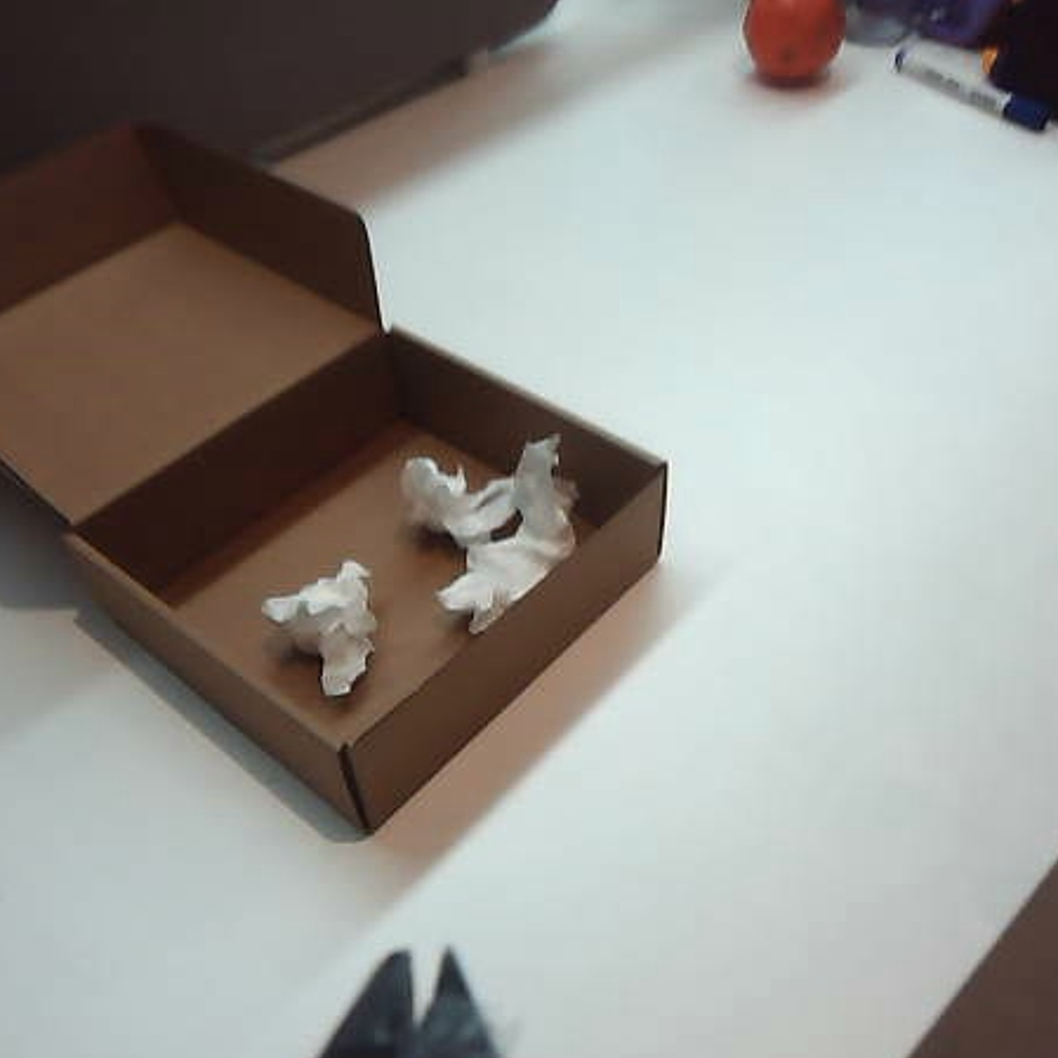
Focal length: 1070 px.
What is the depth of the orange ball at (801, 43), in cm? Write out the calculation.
Actual size ≈ 7.3 cm
Endpoints: (745, 43), (840, 43)
Size in the image = 840 - 745 = 95 px
Distance = focal length * actual size / size in the image = 1070 * 7.3 / 95 = 82.2 cm
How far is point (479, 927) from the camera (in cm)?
40.8
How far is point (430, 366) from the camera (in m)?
0.567
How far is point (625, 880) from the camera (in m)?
0.418
